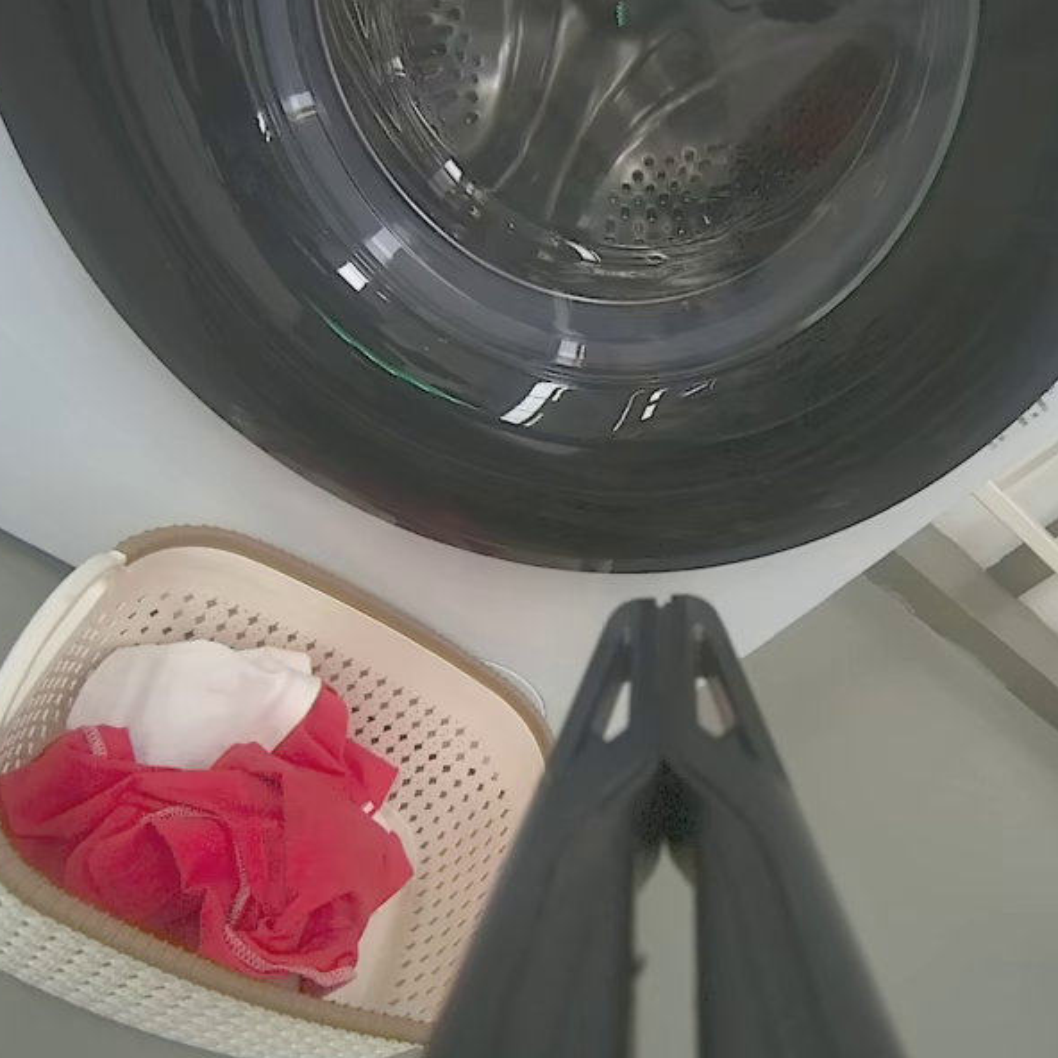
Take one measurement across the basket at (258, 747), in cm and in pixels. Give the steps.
Actual size ≈ 23.7 cm
Endpoints: (138, 1027), (331, 577)
Apparent size = sqrt((331 - 138)^2 + (1027 - 577)^2) = 490 px
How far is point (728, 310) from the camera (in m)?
0.44
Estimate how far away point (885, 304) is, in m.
0.40
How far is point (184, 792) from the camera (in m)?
0.40
